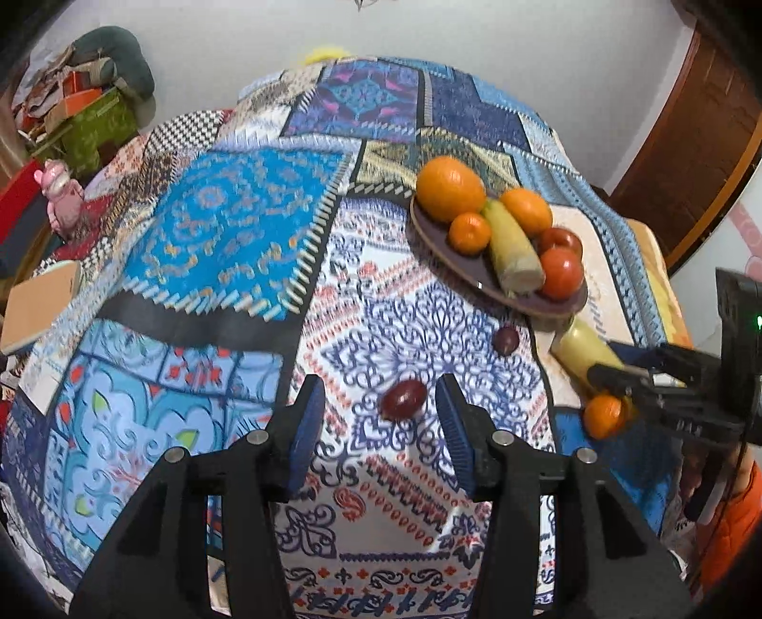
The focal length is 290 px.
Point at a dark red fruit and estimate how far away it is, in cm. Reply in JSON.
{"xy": [403, 399], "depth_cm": 14.5}
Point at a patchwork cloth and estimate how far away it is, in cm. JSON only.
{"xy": [229, 248], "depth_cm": 20.4}
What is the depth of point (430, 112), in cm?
39.8
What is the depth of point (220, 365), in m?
0.144
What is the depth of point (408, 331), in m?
0.187
